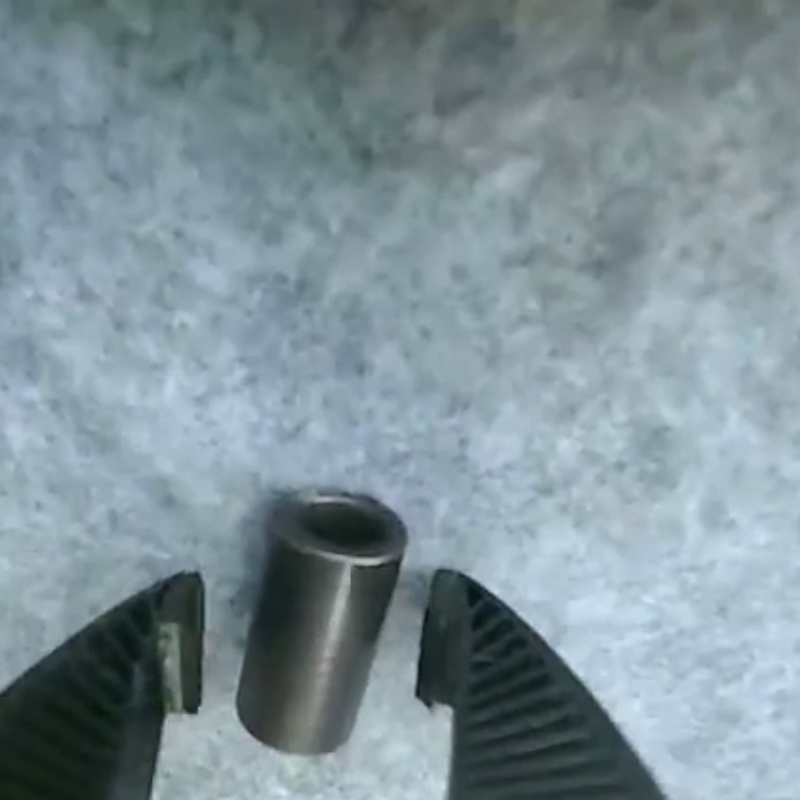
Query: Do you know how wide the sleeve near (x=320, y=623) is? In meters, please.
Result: 0.017 m
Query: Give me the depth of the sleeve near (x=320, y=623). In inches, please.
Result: 4.2 in
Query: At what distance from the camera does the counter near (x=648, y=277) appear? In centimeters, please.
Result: 10.4 cm
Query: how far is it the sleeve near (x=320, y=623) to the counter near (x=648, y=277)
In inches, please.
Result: 2.3 in
